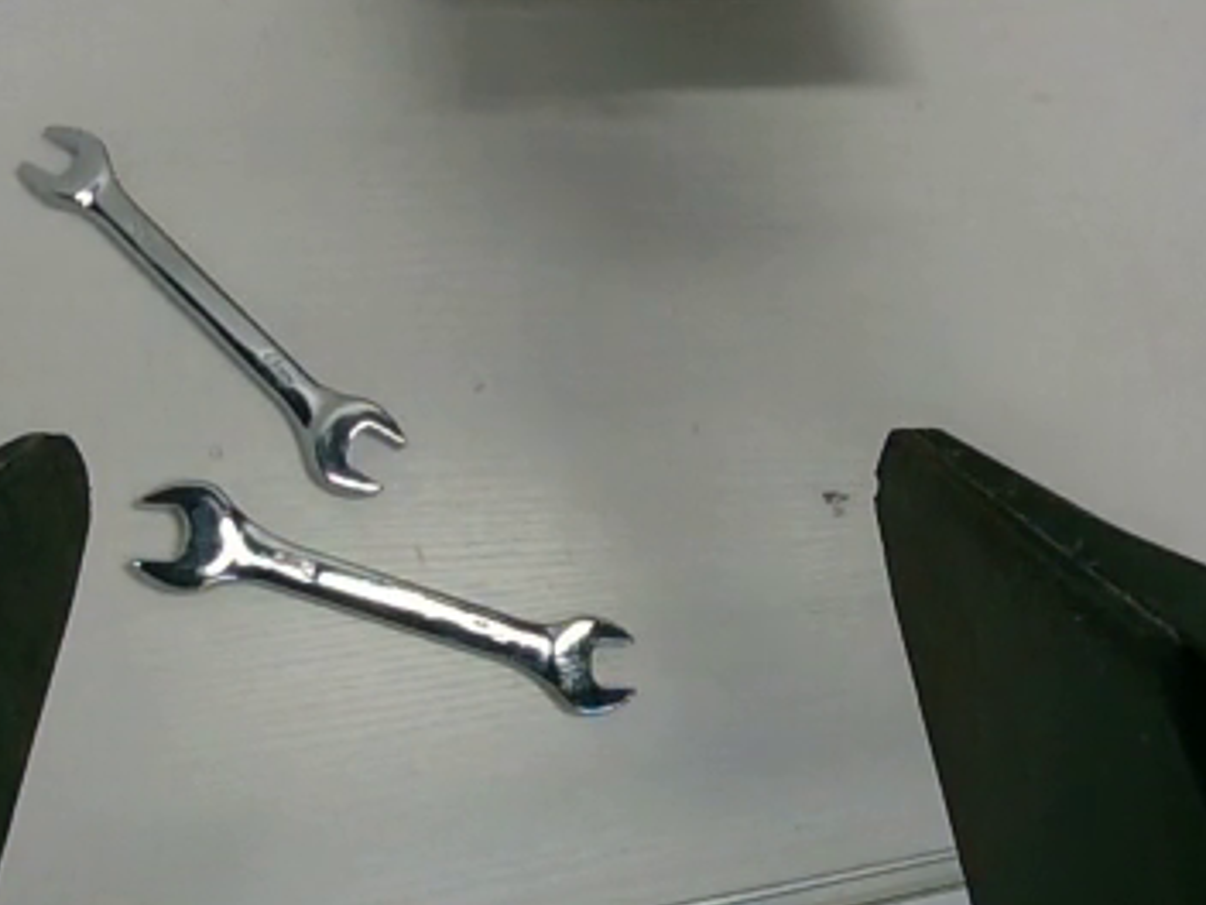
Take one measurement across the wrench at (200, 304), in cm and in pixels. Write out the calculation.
True span ≈ 12.2 cm
Edges: (62, 174), (352, 446)
Span in the image = sqrt((352 - 62)^2 + (446 - 174)^2) = 398 px
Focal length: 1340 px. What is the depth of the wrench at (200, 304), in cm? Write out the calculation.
Distance = focal length * true span / span in the image = 1340 * 12.2 / 398 = 41.1 cm
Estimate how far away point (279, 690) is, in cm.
38.1
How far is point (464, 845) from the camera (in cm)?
38.2
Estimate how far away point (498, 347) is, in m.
0.44
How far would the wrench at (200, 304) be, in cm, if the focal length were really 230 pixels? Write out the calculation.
Distance = focal length * true span / span in the image = 230 * 12.2 / 398 = 7.1 cm
